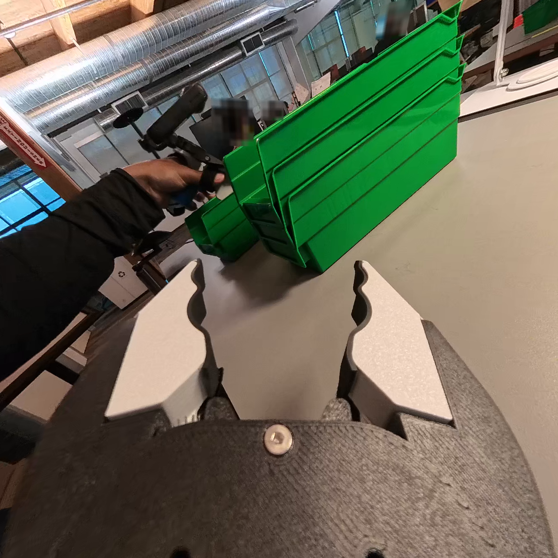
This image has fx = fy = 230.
I'd like the distance from the camera to pixel (298, 239). Write numbers in words.
twenty-four centimetres
Compare pixel (367, 71) with pixel (130, 11): which one is closer to the camera?
pixel (367, 71)
Tell me the distance from the viewpoint to pixel (69, 480). Write numbers in words.
five centimetres
Which of pixel (35, 70) or pixel (317, 261) is the shorter distance from the camera?
pixel (317, 261)
What's the z-distance of pixel (241, 26) from the camera? Write numbers in words.
four hundred seventy-nine centimetres
